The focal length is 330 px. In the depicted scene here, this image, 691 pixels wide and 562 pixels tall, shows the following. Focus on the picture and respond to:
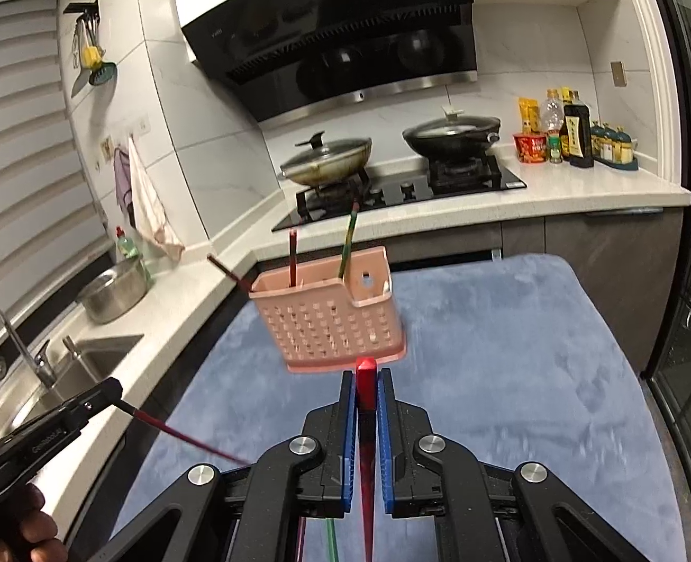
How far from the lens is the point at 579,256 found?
718mm

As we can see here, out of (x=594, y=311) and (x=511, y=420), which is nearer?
(x=511, y=420)

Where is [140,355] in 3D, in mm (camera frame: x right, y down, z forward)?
(-416, 141, 556)

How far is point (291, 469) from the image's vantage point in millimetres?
67

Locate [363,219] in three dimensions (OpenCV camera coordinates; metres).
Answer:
(0.047, -0.161, 0.849)

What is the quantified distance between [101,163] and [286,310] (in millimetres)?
1024

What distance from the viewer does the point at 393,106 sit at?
1.152 m

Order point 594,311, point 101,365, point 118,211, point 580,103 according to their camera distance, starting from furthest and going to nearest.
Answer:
point 118,211 > point 580,103 > point 101,365 > point 594,311

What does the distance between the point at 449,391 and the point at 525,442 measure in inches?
4.63

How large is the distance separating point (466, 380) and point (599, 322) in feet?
0.748

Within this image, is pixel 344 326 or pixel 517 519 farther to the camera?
pixel 344 326

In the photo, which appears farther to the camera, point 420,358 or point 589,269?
point 589,269

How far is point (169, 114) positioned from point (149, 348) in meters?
0.671

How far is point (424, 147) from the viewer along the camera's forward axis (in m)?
0.917

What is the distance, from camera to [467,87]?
104.6cm

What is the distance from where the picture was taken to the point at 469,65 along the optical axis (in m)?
0.928

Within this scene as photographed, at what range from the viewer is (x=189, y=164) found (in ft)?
2.856

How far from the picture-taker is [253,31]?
30.70 inches

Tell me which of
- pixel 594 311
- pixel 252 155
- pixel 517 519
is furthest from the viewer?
pixel 252 155

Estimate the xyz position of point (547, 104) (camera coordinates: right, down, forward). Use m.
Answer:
(0.752, -0.694, 0.947)

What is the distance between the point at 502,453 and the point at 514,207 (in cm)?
60.4

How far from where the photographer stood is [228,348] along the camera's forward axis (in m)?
0.600

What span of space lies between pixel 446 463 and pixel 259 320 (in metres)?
0.623
